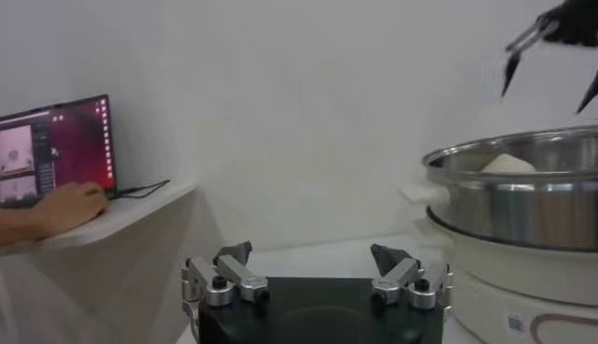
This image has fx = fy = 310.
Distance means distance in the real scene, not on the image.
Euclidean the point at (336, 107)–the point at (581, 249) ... 0.510 m.
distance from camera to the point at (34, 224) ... 0.469 m.
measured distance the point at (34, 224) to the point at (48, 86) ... 0.496 m.
